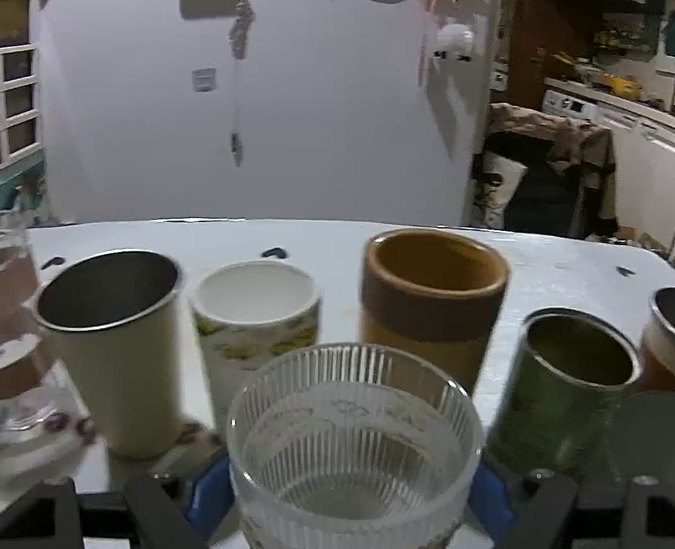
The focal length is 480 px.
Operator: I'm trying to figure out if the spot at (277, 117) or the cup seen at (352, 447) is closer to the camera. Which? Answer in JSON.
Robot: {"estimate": "cup seen at (352, 447)"}
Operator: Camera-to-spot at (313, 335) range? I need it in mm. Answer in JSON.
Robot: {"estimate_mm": 217}
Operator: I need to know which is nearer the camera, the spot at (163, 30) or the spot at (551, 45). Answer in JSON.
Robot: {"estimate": "spot at (163, 30)"}
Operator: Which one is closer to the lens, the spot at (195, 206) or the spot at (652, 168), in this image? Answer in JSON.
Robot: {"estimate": "spot at (195, 206)"}
